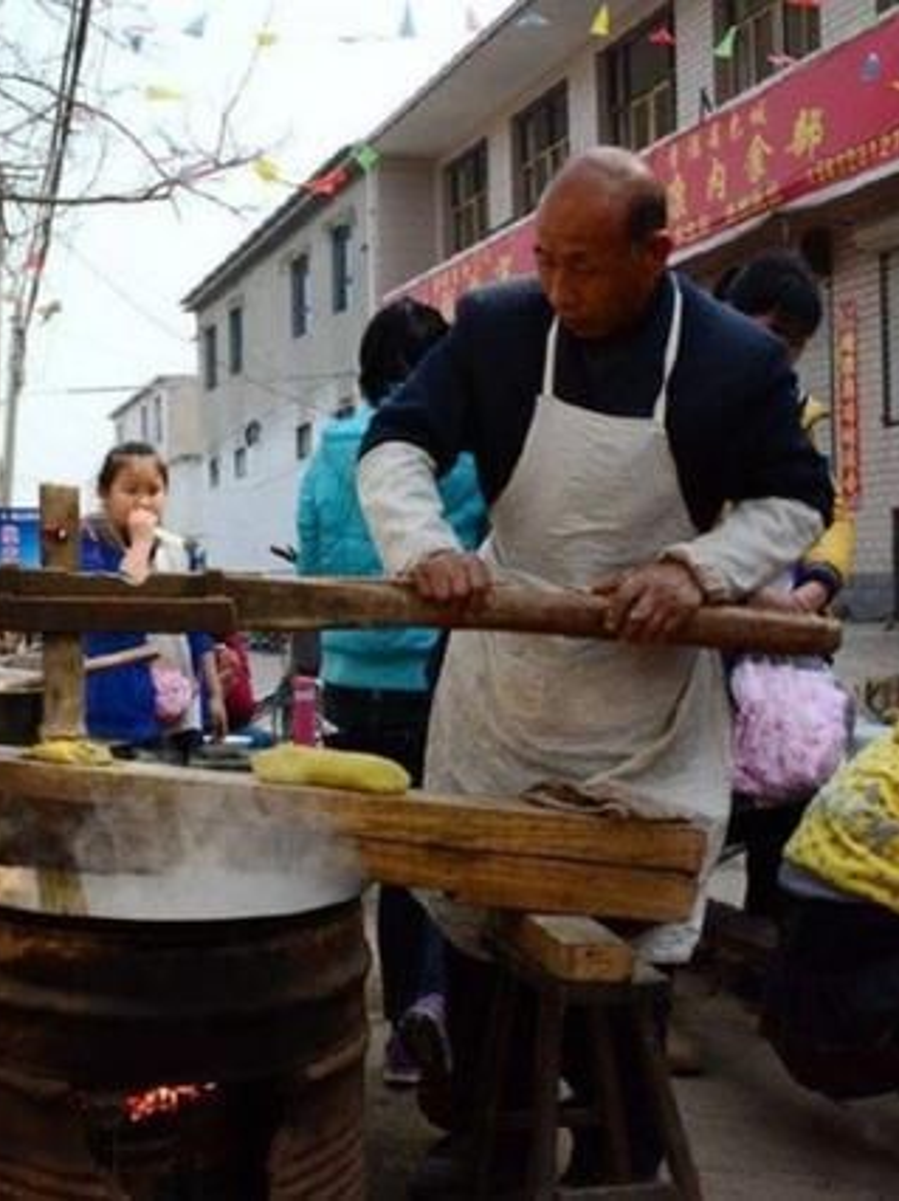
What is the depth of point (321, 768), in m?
2.787
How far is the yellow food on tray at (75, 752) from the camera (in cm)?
283.2
